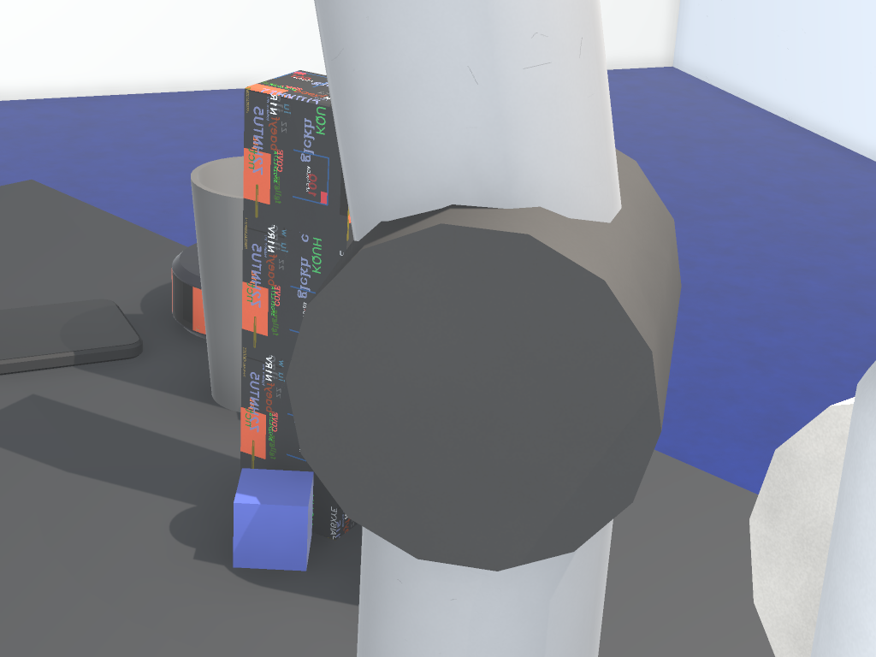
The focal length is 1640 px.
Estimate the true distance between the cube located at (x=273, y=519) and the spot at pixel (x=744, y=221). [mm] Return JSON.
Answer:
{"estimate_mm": 2804}
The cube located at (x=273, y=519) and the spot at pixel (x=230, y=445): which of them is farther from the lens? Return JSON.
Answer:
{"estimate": "spot at pixel (x=230, y=445)"}
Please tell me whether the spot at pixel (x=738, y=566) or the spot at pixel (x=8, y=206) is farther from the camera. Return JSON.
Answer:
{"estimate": "spot at pixel (x=8, y=206)"}
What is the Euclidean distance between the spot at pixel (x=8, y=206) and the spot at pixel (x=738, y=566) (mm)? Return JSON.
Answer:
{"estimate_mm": 577}
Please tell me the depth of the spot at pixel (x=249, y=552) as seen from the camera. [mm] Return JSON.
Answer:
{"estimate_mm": 666}
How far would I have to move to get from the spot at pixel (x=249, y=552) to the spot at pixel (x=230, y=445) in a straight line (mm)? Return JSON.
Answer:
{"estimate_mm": 111}
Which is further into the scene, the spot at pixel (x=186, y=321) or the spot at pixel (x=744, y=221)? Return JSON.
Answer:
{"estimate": "spot at pixel (x=744, y=221)"}
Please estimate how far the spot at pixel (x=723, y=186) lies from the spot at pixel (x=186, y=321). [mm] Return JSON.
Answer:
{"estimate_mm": 2815}
